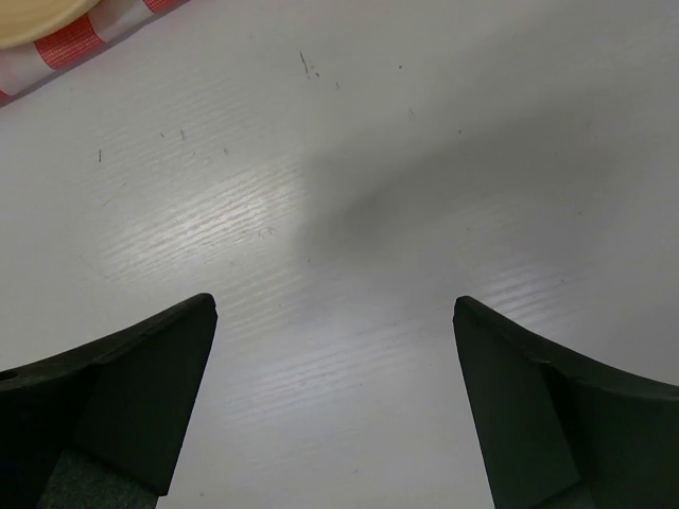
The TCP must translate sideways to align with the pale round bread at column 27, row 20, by 13.7cm to the left.
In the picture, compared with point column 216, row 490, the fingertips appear higher.
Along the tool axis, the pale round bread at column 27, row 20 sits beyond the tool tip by 11.3cm.
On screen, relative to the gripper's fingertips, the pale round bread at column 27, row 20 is higher.
